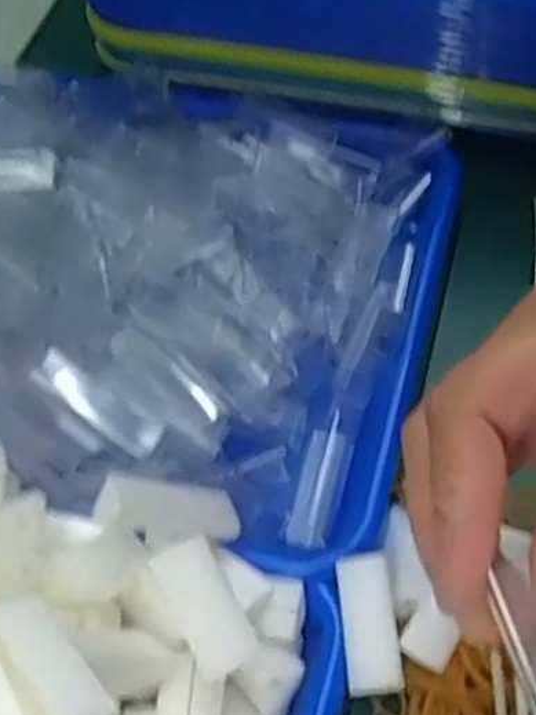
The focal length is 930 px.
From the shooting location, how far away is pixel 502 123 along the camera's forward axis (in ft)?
1.51

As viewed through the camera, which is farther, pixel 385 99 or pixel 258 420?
pixel 385 99

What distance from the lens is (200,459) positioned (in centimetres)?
36.9

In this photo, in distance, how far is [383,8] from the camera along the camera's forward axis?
0.45m

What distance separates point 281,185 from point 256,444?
0.13 meters

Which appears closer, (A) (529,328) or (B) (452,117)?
(A) (529,328)

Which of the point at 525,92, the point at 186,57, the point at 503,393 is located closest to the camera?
the point at 503,393

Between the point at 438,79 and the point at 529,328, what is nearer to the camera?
the point at 529,328

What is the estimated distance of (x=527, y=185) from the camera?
19.37 inches

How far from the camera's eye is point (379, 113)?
473 millimetres

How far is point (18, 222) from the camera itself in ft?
1.25

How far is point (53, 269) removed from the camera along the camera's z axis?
376mm

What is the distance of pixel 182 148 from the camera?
1.452ft

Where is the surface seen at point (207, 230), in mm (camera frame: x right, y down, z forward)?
(-24, -52, 396)

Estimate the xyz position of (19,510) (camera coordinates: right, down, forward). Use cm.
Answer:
(-7.7, 4.9, 30.4)

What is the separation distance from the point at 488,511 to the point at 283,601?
15.4 cm

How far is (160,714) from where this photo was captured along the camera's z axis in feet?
1.00

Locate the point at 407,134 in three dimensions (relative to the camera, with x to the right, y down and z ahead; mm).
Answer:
(71, -112, 475)

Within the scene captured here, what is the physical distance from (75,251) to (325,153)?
0.435 feet

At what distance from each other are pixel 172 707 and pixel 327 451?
0.13 meters

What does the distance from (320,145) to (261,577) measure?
0.22 m

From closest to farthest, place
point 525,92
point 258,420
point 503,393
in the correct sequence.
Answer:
point 503,393 → point 258,420 → point 525,92

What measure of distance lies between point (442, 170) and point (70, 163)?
176 millimetres
